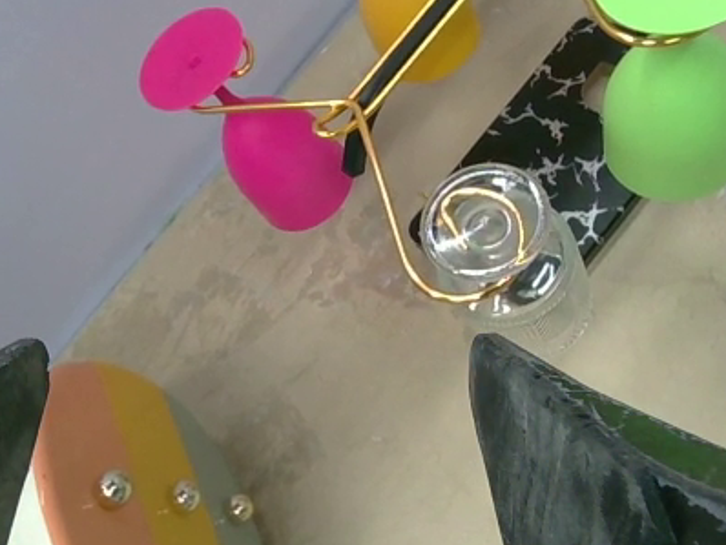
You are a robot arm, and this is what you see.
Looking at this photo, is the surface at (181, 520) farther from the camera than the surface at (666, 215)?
no
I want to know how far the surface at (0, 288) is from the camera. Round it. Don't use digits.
sixty-six centimetres
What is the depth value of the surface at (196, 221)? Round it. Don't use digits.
seventy-four centimetres
